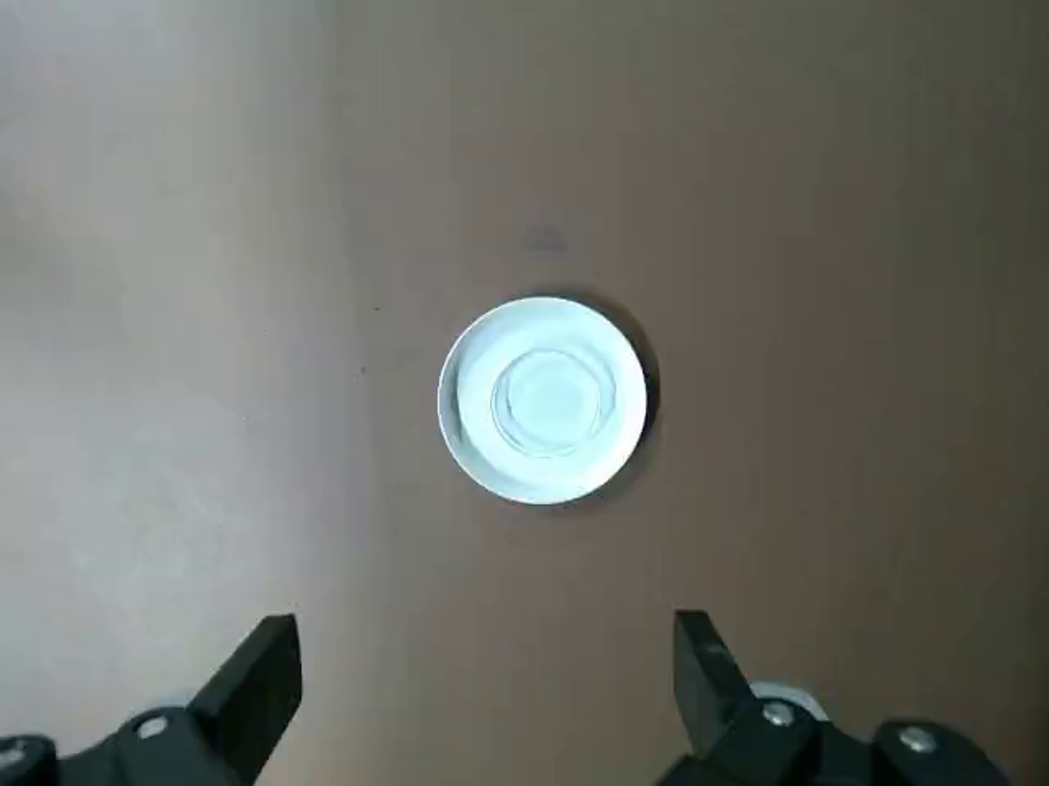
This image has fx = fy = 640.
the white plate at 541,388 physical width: 18.4 centimetres
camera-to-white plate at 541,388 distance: 57.5 centimetres
